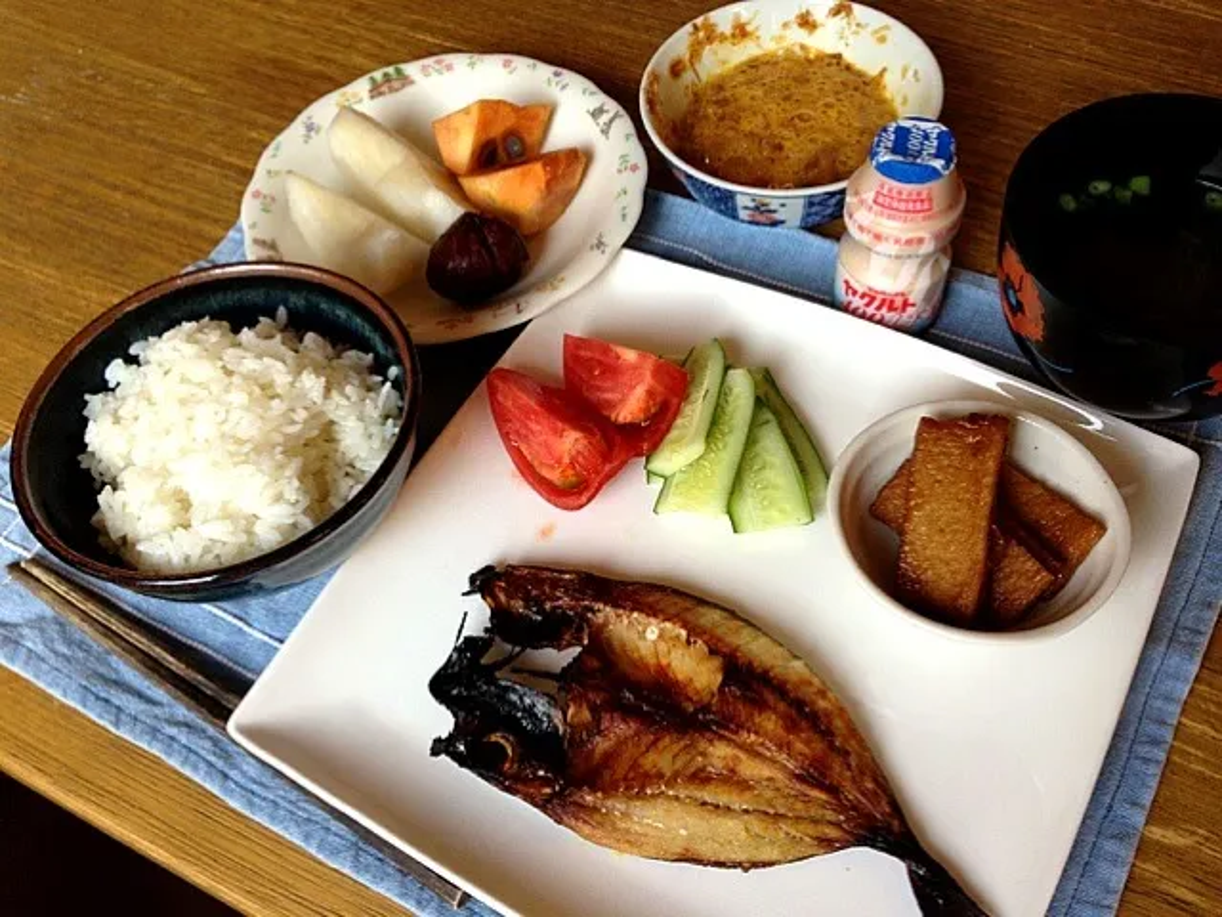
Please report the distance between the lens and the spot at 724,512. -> 57.2 cm
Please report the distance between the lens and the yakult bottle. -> 57.7 cm
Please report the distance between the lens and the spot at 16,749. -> 57.0 cm
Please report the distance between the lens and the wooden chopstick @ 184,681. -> 56.8 cm
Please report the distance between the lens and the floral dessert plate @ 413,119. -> 70.6 cm
